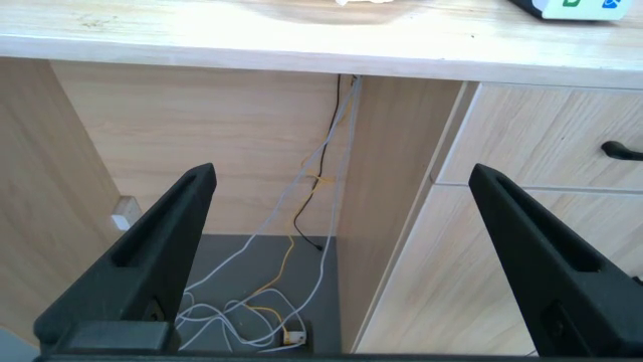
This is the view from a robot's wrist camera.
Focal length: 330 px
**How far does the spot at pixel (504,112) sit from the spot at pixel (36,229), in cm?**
92.8 centimetres

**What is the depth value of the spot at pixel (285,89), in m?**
0.801 metres

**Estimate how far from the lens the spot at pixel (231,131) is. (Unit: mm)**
890 millimetres

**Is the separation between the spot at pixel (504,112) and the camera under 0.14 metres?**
No

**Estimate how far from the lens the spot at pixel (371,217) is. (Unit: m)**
0.672 metres

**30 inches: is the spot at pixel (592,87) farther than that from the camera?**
No

